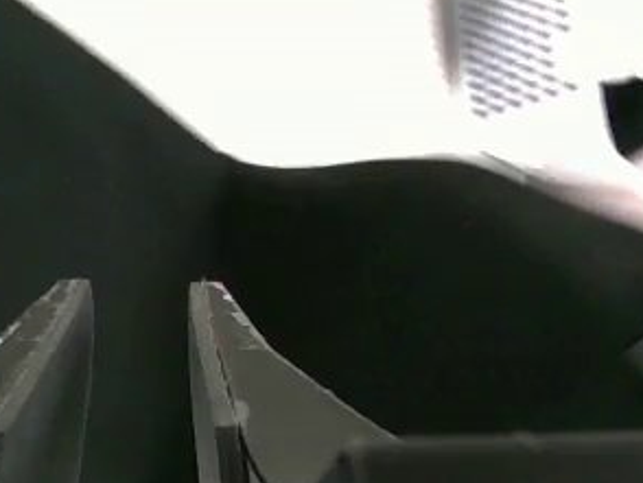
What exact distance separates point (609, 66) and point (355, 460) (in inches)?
31.03

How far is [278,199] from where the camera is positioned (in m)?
0.357

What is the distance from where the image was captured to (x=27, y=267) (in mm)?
284

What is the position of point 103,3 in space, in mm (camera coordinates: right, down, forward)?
(-90, -100, 343)

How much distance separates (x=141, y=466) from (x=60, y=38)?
0.550 ft

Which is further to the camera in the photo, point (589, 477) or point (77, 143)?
point (77, 143)

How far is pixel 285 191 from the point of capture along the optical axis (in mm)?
357

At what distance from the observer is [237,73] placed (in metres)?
0.420

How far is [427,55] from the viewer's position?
62.7 centimetres

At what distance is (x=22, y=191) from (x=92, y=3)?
3.75 inches

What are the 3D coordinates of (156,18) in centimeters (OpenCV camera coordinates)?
(-7.3, -10.0, 37.1)

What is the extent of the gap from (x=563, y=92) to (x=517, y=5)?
0.259 ft

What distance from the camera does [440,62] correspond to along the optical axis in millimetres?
646

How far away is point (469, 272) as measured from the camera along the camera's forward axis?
0.301 metres

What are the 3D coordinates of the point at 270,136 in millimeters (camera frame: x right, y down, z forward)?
(-27, -54, 439)

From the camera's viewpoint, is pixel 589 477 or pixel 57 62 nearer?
pixel 589 477

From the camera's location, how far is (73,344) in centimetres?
12.5

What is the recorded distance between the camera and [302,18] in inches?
19.03

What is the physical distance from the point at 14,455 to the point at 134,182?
0.259 m

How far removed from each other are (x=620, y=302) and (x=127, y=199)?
17.7cm
